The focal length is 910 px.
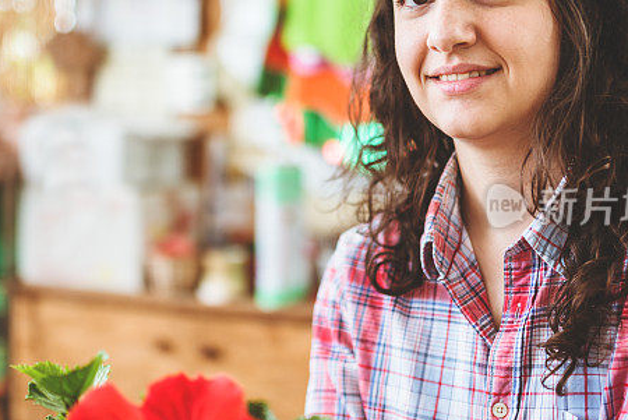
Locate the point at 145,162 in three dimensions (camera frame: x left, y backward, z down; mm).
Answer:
(463, -2463, -131)

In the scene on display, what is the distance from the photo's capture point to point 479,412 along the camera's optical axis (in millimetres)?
1093

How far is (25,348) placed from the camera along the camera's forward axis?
2.53 metres

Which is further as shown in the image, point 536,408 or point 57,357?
point 57,357

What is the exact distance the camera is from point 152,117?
109 inches

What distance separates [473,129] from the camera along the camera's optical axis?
1.06 metres

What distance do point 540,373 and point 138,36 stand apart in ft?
6.61

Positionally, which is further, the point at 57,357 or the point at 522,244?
the point at 57,357

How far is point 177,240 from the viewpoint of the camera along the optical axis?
95.8 inches

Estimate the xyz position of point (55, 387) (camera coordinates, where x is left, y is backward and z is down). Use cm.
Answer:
(20, -68, 14)

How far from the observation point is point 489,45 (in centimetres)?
104

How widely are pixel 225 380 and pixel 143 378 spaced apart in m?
1.85

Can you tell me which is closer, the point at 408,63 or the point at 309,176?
the point at 408,63

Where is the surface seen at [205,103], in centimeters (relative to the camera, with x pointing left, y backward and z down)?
(32, -269, -32)

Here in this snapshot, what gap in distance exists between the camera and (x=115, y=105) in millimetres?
2793

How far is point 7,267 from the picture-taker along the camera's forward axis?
2.56 m

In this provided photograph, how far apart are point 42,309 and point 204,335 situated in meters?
0.53

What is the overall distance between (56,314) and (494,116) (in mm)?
1758

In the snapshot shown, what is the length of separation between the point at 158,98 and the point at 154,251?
1.88 feet

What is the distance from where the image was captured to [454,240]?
1.16m

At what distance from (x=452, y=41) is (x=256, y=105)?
165cm
